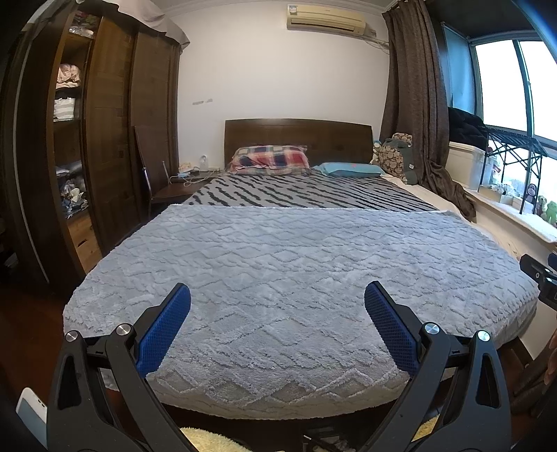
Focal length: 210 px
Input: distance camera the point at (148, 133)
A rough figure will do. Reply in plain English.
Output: From where the picture was taken, the point at (148, 133) is about 141 cm away.
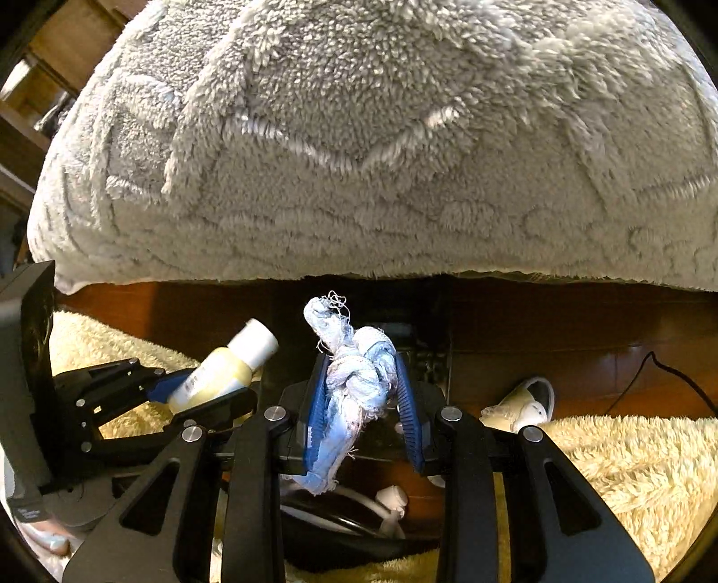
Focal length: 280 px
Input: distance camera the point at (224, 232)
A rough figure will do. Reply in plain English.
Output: From where the picture was taken, the point at (224, 232) is about 12 cm away.
